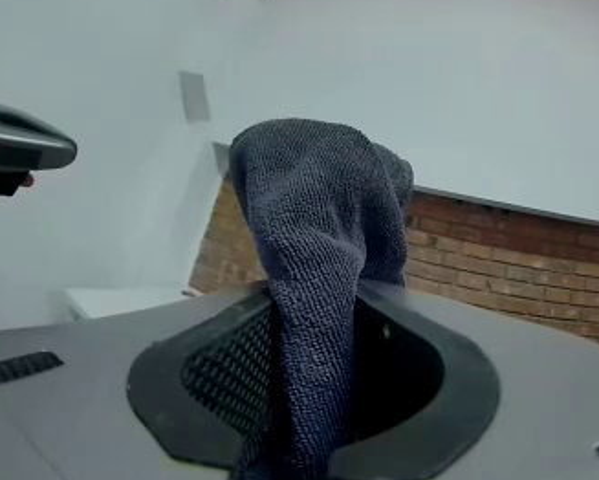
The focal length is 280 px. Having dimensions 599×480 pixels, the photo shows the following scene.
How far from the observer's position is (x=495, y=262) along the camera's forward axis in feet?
2.99

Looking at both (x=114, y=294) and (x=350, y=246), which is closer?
(x=350, y=246)

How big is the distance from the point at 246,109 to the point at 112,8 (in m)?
0.63

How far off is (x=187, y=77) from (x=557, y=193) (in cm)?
145.0

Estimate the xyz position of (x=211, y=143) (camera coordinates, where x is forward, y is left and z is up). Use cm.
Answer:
(120.6, 41.6, 42.6)

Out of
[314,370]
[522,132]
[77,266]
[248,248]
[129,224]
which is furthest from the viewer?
[248,248]

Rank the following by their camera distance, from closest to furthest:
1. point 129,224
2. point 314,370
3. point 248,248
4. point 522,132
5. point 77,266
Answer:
point 314,370
point 522,132
point 77,266
point 129,224
point 248,248

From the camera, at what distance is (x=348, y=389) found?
0.10 metres

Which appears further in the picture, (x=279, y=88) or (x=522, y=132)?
(x=279, y=88)

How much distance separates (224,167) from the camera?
1.26m

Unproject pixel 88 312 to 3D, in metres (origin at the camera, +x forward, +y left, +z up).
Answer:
(0.709, 0.577, -0.235)

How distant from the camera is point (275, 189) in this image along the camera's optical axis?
9.9 centimetres

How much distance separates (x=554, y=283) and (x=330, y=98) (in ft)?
3.64

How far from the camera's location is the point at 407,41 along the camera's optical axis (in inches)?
33.86

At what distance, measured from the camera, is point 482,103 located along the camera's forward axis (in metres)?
0.78

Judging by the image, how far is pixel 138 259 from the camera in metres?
1.09

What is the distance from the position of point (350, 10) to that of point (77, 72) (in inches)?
43.99

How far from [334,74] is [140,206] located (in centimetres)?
93.5

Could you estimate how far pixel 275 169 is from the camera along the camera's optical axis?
0.10 m

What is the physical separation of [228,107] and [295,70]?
1.104 ft

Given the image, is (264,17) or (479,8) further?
(264,17)

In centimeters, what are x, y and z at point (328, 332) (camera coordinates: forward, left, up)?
(9.6, -0.9, -3.1)

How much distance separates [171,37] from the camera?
0.82 meters
